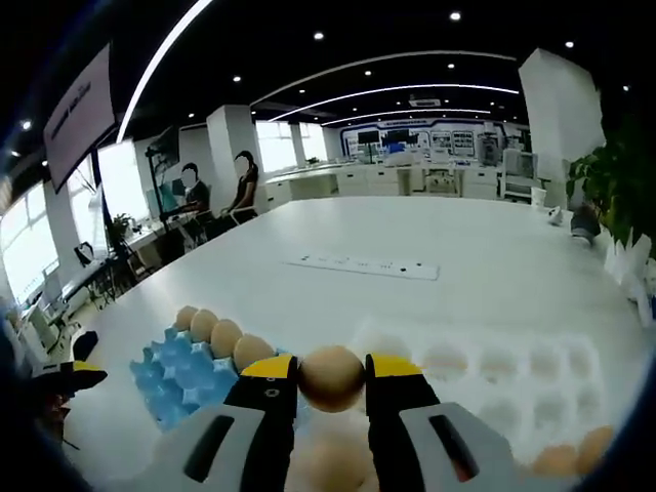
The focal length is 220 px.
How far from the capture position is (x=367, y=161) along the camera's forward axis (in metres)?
5.484

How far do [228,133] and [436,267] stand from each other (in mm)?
4410

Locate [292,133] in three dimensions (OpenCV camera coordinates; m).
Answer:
(-1.152, -3.577, 5.624)

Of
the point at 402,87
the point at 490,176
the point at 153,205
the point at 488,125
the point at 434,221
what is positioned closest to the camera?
the point at 434,221

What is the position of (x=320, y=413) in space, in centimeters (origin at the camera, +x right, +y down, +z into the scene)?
(-0.8, 11.7, 12.8)

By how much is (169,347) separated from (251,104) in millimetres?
5044

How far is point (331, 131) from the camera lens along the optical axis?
5.949 m

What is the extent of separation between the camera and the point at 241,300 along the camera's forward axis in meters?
0.342

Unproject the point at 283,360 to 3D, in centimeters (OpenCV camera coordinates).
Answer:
(-2.3, 5.1, 9.4)

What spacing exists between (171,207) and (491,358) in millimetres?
1982

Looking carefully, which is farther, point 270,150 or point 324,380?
point 270,150

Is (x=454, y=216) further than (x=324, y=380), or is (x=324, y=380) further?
(x=454, y=216)

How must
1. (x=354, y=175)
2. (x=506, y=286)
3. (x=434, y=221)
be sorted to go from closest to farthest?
(x=506, y=286)
(x=434, y=221)
(x=354, y=175)

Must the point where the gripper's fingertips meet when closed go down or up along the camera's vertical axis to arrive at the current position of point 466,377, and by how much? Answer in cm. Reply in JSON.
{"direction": "down", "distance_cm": 4.4}

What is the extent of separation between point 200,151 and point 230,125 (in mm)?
1189

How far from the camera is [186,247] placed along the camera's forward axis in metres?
1.885

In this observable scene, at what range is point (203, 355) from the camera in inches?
7.32

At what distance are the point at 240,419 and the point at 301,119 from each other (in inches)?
278.68

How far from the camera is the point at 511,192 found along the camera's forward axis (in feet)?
5.475

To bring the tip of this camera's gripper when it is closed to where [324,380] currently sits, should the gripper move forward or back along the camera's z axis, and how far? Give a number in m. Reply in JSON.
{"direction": "back", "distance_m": 0.036}

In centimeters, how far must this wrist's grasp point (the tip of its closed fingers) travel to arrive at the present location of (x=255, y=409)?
8.0

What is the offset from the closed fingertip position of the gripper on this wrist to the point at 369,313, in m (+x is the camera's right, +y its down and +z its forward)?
(0.038, 0.021, 0.145)

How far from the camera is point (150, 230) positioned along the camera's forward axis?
1.660 metres

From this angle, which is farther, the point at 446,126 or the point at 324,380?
the point at 446,126

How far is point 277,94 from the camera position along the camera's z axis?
3792mm

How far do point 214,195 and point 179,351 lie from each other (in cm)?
485.7

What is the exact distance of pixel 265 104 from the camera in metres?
4.116
